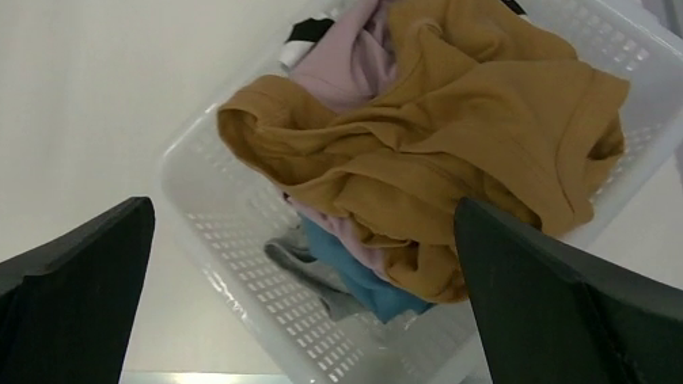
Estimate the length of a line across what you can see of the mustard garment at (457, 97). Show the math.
Actual size ≈ 17.3 cm
Edge pixels: (355, 224), (522, 18)
Apparent size = √((522 - 355)² + (224 - 18)²) = 265 px
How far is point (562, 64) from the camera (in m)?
0.323
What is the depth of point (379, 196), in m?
0.319
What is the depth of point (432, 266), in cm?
32.6
